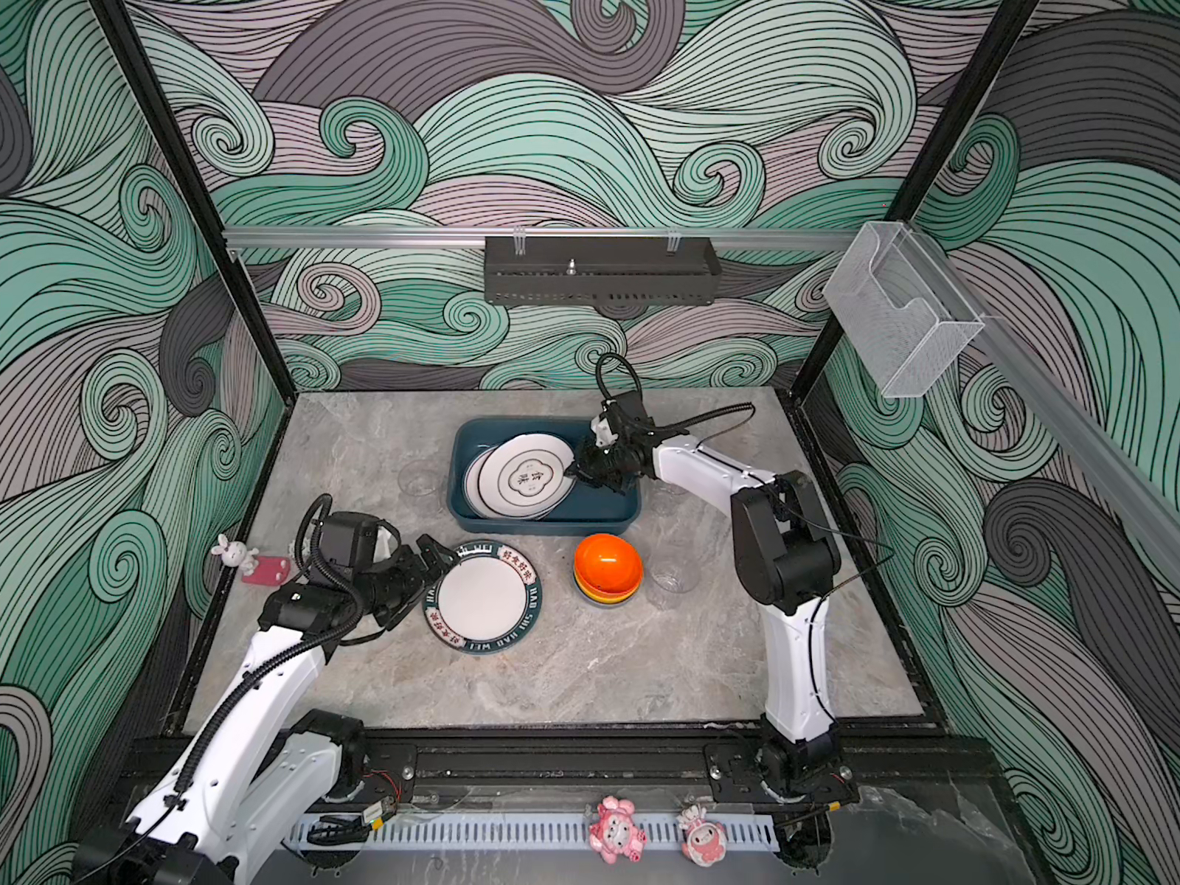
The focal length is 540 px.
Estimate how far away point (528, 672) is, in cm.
84.5
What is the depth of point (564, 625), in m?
0.895
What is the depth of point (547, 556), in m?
0.980
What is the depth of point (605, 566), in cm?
91.2
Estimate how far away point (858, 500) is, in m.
1.084
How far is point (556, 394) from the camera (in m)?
1.257
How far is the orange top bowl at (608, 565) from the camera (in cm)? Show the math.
Physical size ~ 10.9 cm
Edges: (583, 541), (632, 589)
Size in pixels = sqrt((632 - 583)**2 + (589 - 541)**2) = 69 px
Distance from the camera = focal length * physical size / size in pixels = 540 * 10.9 / 69 = 85.3 cm
